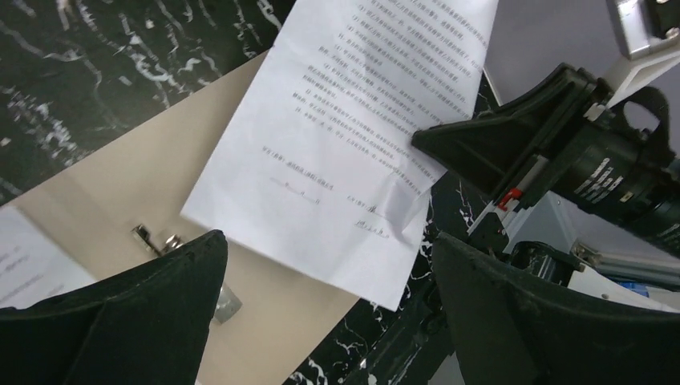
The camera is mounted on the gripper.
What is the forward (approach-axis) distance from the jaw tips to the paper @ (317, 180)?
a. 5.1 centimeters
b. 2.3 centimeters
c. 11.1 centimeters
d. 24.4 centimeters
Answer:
c
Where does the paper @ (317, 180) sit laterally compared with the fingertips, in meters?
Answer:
0.011 meters left
